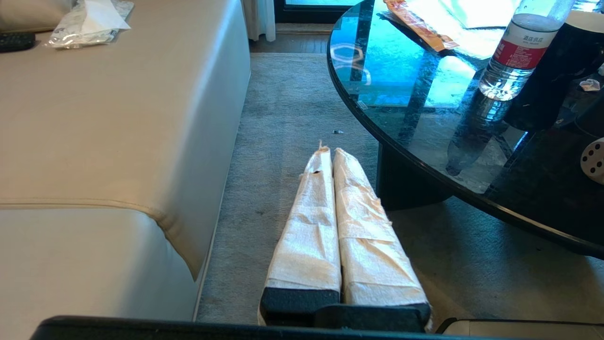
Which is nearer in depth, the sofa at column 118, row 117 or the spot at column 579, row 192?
the spot at column 579, row 192
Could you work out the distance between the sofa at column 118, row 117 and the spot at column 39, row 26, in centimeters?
about 40.0 cm
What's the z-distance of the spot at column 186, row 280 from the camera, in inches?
about 19.9 in
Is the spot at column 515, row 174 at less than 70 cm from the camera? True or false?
true
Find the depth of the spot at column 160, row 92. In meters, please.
about 0.536 m
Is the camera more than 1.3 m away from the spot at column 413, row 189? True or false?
false
